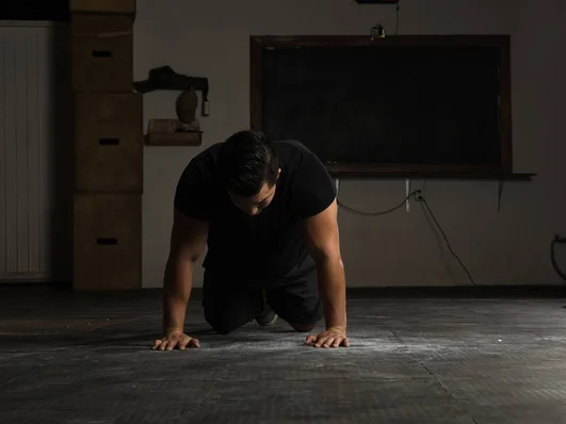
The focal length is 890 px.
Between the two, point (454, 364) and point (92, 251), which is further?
point (92, 251)

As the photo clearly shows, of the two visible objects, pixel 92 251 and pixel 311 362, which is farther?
pixel 92 251

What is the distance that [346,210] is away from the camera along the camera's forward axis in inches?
246

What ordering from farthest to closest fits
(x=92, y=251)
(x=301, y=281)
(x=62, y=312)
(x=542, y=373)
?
(x=92, y=251) → (x=62, y=312) → (x=301, y=281) → (x=542, y=373)

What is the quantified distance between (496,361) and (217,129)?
3886 mm

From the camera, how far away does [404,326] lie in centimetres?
374

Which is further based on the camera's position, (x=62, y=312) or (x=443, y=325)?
(x=62, y=312)

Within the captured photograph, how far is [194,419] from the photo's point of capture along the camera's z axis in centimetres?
185

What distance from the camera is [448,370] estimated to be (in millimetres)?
2507

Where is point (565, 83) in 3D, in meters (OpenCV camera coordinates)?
(2.00, -0.91, 6.29)

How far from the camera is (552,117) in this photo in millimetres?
6290

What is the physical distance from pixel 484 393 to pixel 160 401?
2.54ft

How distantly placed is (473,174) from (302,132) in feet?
4.06

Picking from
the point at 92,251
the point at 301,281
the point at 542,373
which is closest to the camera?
the point at 542,373

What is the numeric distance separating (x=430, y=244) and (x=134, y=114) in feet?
7.37

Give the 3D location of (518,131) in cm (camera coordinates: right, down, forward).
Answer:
(167, -57, 628)

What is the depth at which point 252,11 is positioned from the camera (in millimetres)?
6257

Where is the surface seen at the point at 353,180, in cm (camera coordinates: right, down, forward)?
(50, -22, 626)

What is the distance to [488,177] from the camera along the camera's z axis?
625 cm

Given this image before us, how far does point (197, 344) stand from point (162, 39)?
148 inches

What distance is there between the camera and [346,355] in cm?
280

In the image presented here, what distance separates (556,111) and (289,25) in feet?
6.53

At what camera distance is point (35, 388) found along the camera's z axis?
7.43 ft
